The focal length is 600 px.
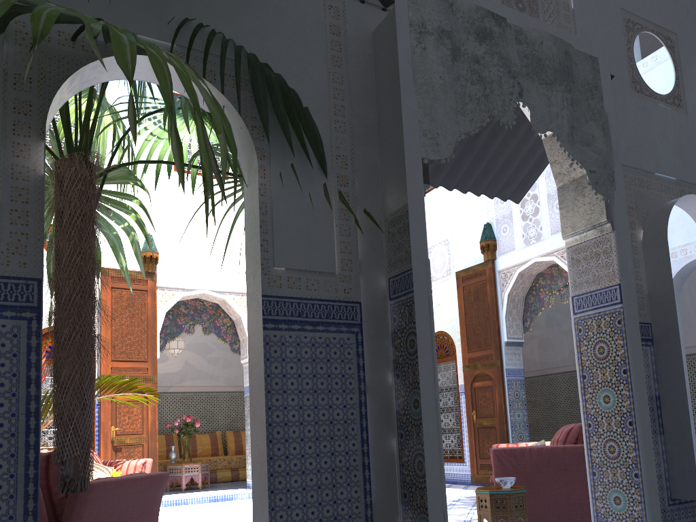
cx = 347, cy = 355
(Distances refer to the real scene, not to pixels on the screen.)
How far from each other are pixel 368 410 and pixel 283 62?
1.39 metres

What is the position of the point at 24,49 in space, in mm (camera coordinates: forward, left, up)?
(1869, 1017, 960)

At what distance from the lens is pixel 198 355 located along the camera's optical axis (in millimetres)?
9030

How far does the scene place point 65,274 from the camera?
2.17m

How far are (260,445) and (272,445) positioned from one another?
123 mm

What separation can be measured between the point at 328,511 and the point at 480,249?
5.21 meters

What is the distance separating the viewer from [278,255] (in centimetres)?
219

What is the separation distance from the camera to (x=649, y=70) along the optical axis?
5.10m

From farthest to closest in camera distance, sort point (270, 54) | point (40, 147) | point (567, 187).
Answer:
point (567, 187)
point (270, 54)
point (40, 147)

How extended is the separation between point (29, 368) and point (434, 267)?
20.9ft

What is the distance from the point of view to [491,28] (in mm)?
2500

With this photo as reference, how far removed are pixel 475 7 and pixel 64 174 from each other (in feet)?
5.83

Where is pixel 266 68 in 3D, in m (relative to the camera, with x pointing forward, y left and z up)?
(2.24, 0.31, 1.08)

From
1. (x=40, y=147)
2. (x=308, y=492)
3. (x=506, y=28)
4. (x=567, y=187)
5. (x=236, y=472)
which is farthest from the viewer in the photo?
(x=236, y=472)

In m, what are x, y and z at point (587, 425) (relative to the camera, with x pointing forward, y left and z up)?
(2.85, -1.15, -0.34)

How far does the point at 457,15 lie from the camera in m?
2.42

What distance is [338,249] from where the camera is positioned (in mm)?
2329

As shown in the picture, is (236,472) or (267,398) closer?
(267,398)

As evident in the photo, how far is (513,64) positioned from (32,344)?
219 centimetres

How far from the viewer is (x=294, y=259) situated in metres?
2.22

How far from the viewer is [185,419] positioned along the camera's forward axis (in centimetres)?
740

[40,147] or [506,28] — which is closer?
[40,147]

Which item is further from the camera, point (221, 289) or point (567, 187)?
point (221, 289)
